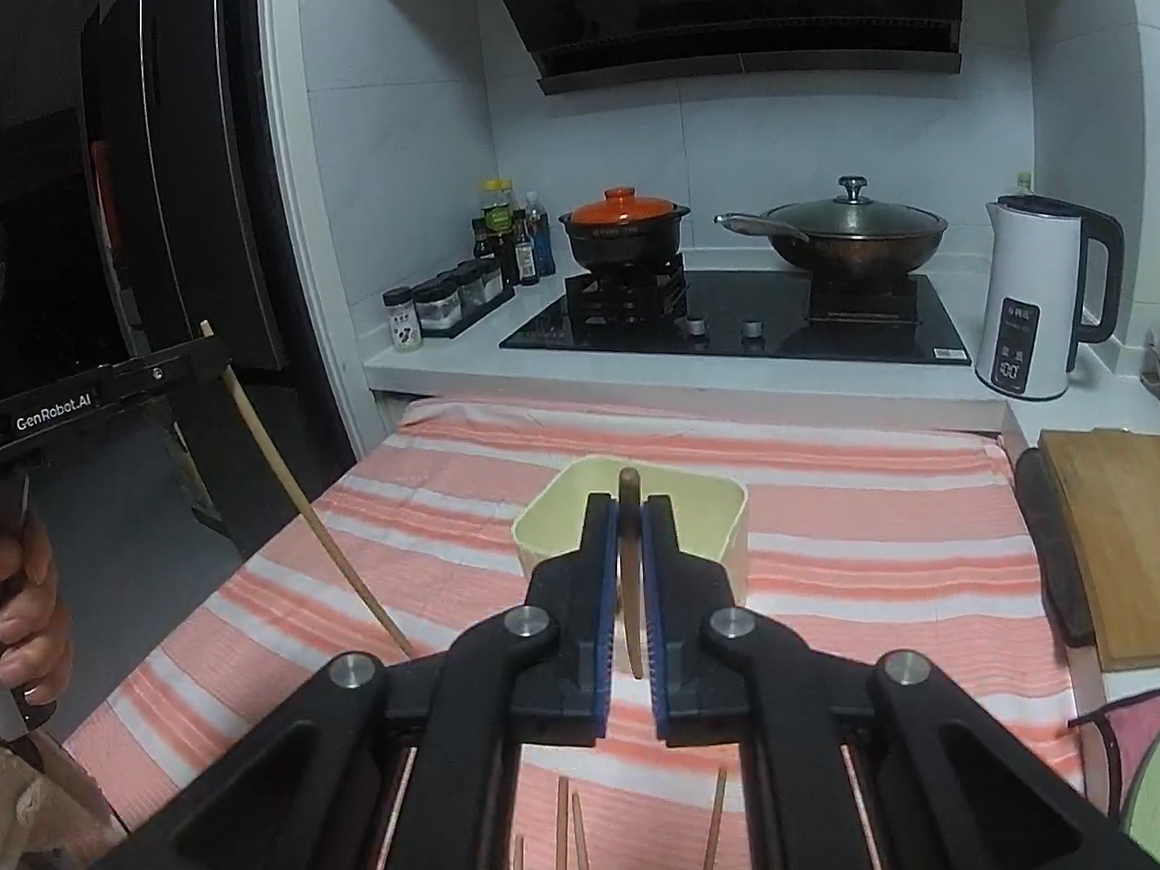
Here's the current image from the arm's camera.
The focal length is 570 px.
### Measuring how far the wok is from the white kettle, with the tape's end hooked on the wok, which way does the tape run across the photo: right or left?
right

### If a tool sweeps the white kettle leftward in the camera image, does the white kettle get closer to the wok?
yes

